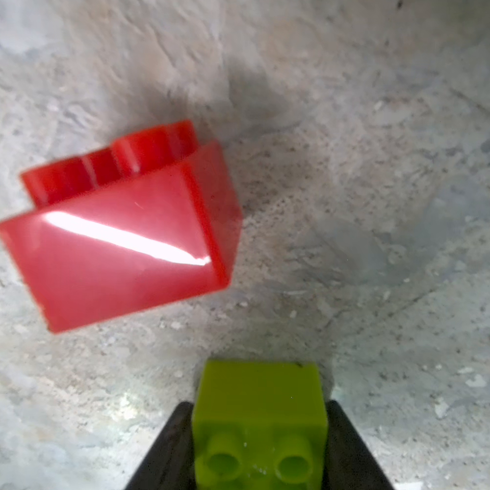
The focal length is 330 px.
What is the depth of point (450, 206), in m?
0.081
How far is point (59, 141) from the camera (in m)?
0.076
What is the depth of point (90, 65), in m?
0.071
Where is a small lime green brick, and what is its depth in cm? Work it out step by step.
Location: (260, 416)
Endpoints: (193, 442), (325, 446)
Span in the image = √((325 - 193)² + (446 - 442)²) = 132 px
Physical span ≈ 3.1 cm
Depth = focal length · physical span / span in the image = 330 · 3.1 / 132 = 7.8 cm
